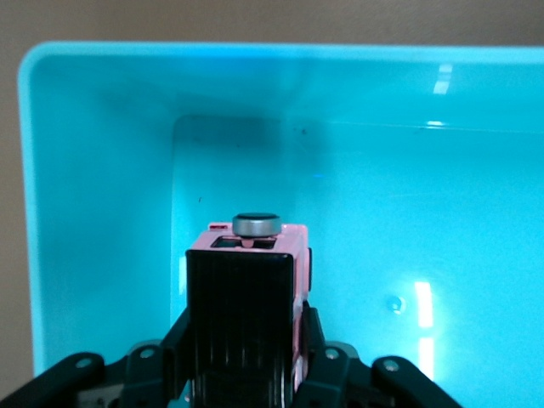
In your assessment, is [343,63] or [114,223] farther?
[114,223]

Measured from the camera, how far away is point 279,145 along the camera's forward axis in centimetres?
20.4

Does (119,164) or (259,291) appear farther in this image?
(119,164)

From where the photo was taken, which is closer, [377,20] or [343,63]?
[343,63]

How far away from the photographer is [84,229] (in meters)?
0.153

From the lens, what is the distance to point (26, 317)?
0.245 metres

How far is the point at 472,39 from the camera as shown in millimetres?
178

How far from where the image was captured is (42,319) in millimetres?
133

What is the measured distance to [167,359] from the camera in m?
0.116

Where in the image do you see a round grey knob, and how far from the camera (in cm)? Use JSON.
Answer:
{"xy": [257, 223], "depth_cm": 13.6}

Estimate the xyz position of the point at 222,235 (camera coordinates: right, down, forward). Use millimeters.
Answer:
(-22, 13, 139)

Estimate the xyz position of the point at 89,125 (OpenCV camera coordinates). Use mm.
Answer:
(-85, -37, 150)

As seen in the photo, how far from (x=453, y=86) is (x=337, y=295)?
0.136 meters

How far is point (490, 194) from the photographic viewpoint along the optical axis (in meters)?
0.192

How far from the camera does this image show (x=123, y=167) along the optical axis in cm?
17.5

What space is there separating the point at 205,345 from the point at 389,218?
131 mm

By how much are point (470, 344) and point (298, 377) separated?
13.4 cm

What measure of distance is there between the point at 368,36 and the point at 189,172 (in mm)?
135
